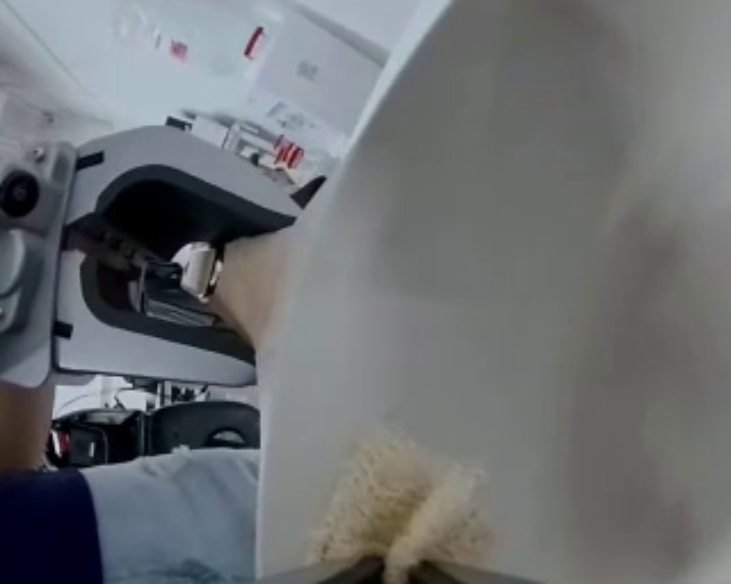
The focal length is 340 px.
What distance separates the point at (378, 220) from the camera? Reply in plain English.
Answer: Depth: 11.9 cm.
Tell me the distance between the point at (266, 302) and the point at (220, 83). Reply in plain English.
Answer: Close to 233.2 cm.
What distance is there between the point at (330, 261) and the point at (398, 482)? Reply in plain English.
Answer: Roughly 8.0 cm.
Where along the depth axis is the point at (117, 334), counting from the camera? Reply in plain English.
Answer: It's roughly 12.5 cm from the lens.
Which lies at a shorter distance from the camera: the point at (266, 302) or the point at (398, 482)? Reply in plain English.
Answer: The point at (398, 482) is nearer the lens.
checking depth order, the point at (138, 290) or the point at (220, 83) nearer the camera? Reply in plain English.
Answer: The point at (138, 290) is closest.
What's the 3D distance the point at (378, 220) to the point at (117, 334)? Reply in plain English.
Answer: Roughly 11.1 cm in a straight line.
